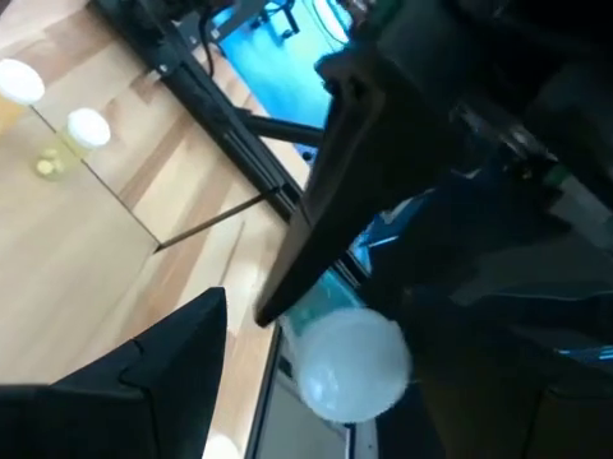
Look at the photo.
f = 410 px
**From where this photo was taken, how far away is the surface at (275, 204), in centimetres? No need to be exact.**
I'd say 64 cm.

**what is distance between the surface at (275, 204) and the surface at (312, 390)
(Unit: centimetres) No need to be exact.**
56 cm

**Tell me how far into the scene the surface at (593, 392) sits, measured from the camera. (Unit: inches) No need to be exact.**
Maybe 2 in.

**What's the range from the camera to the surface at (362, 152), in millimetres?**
Roughly 99 mm.

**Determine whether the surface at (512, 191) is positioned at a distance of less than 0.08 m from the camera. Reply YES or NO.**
NO

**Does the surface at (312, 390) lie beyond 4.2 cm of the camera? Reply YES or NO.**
YES

